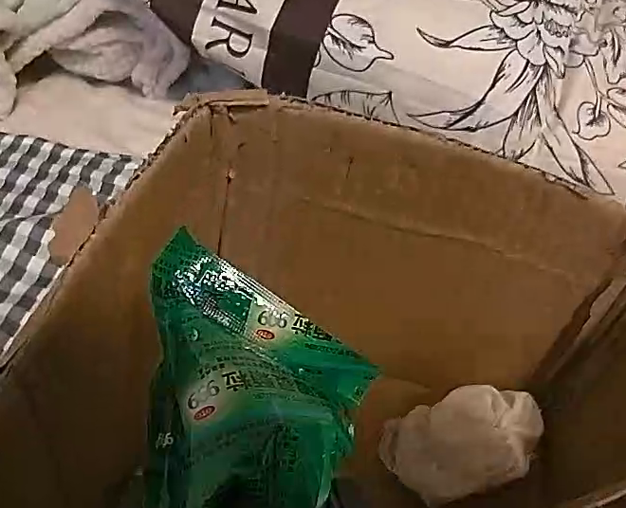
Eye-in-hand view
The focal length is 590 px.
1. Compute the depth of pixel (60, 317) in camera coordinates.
That's 6 inches.
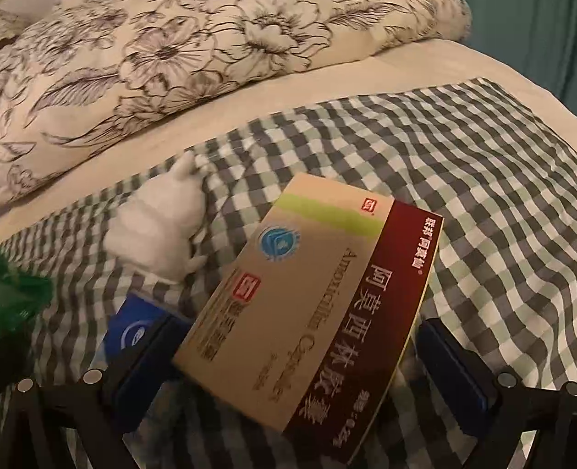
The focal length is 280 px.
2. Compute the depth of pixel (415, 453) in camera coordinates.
That's 3 inches.
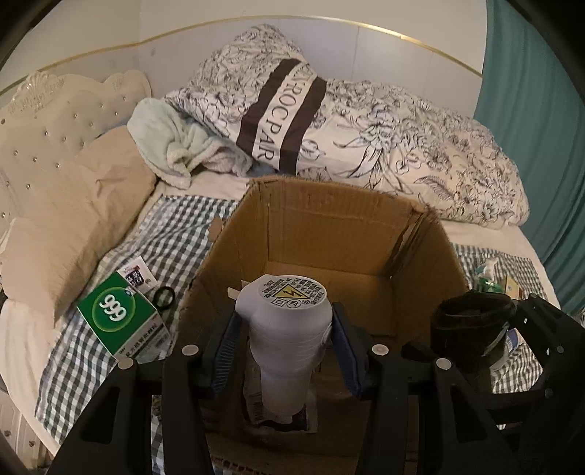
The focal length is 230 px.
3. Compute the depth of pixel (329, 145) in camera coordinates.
That's 16 inches.
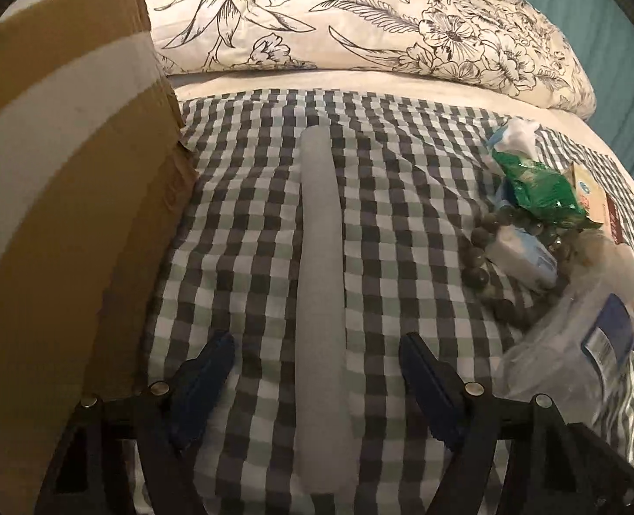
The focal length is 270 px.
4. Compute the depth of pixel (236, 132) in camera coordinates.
That's 8 inches.
